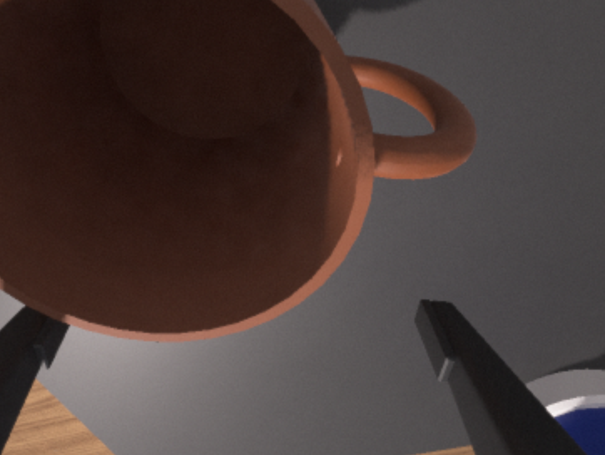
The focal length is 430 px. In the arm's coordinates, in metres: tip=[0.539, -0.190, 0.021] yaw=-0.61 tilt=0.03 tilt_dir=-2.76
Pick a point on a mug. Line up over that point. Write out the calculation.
Mug: pixel (146, 122)
Where the gripper would land: (254, 147)
Error right in the image ≈ -0.046 m
Error up in the image ≈ 0.014 m
Image right, in the arm's axes = (cos(yaw), sin(yaw)) = (cos(-0.61), sin(-0.61)) = (0.820, -0.573)
Image up, in the arm's axes = (-sin(yaw), cos(yaw)) = (0.573, 0.820)
Move = error right × image right + error up × image up = -0.046 × (0.820, -0.573) + 0.014 × (0.573, 0.820) = (-0.030, 0.038) m
Target = tip + move = (0.539, -0.190) + (-0.030, 0.038) = (0.509, -0.152) m
Distance to move = √((-0.030)² + 0.038²) = 0.048 m
Already lined up (within 0.02 m)? 0.048 ≥ 0.02, so no
